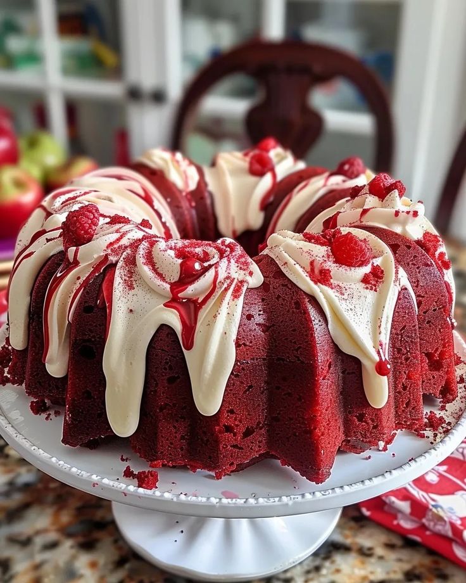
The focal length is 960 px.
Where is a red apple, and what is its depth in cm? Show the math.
Position in the image: (69, 171)
Opposite edges: (47, 182), (94, 160)
Size in pixels = sqrt((94 - 47)**2 + (182 - 160)**2) = 52 px
Real size ~ 6.1 cm
Depth = focal length * real size / size in pixels = 960 * 6.1 / 52 = 112.6 cm
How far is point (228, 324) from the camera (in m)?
0.574
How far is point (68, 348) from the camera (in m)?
0.611
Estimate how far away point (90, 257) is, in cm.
60.7
